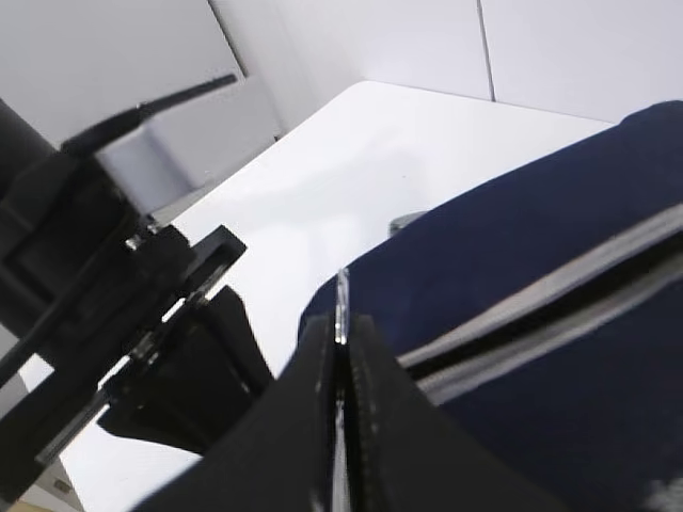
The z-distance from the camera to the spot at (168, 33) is 41 in.
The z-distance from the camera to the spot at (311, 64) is 38 in.
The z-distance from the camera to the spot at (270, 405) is 3 in.
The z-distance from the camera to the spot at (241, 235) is 25 in.
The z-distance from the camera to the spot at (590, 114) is 23 in.
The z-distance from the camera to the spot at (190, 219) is 28 in.
